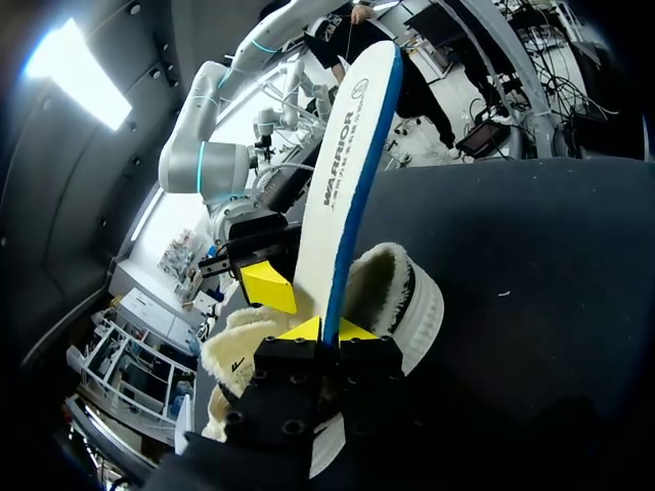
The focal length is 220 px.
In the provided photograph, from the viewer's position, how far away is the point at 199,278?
156.62 inches

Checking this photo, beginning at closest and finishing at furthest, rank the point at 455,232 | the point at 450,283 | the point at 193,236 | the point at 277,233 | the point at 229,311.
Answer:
the point at 450,283, the point at 455,232, the point at 277,233, the point at 229,311, the point at 193,236

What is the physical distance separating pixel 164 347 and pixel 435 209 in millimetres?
4113

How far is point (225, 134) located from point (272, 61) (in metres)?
2.21

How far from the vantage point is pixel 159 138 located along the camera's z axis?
2.93m

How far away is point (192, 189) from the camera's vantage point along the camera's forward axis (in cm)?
31.2

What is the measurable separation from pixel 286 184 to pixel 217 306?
0.91m

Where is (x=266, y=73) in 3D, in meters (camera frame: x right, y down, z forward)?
(-1.496, -3.990, 3.851)

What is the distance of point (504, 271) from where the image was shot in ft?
0.35

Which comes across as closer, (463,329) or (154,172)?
(463,329)

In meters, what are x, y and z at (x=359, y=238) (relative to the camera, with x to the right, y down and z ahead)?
(0.038, -0.002, 0.268)

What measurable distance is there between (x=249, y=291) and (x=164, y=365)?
374.5cm

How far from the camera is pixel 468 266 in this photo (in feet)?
0.44

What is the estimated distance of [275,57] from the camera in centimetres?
373.5

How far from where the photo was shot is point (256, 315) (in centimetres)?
14.0

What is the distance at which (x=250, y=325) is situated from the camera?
0.13 m

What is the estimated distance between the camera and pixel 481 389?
0.250 ft

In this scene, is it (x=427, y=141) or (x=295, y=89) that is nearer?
(x=295, y=89)

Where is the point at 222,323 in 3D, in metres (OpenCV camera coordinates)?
(-0.307, 0.239, 0.535)

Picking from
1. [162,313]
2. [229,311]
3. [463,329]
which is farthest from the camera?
[162,313]

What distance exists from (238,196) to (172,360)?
361.8cm

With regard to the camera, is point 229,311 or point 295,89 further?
point 295,89

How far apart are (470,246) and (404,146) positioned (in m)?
2.34
